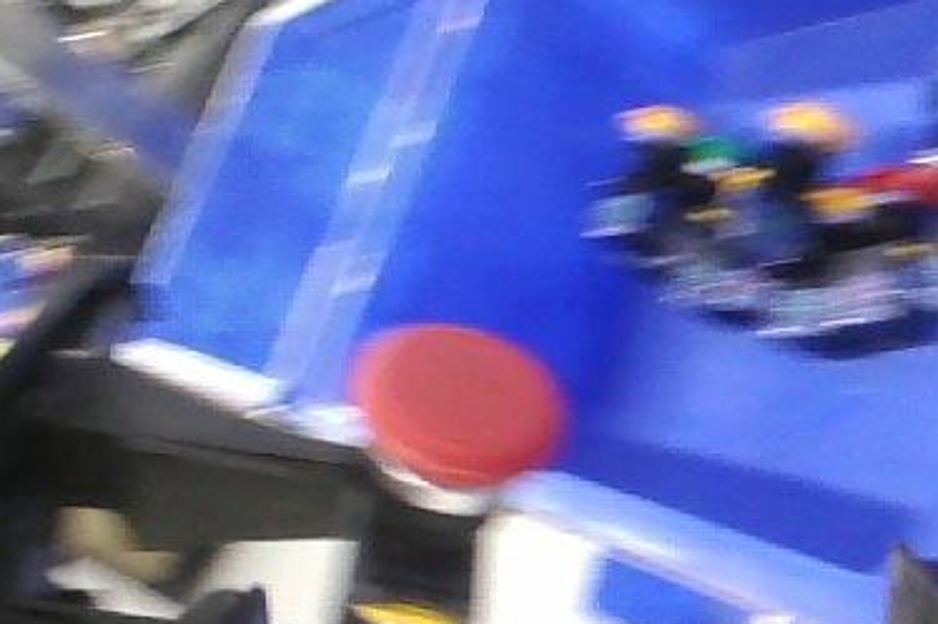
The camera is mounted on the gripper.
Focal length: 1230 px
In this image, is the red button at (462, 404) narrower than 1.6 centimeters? No
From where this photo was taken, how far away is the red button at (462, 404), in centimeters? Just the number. 21.5
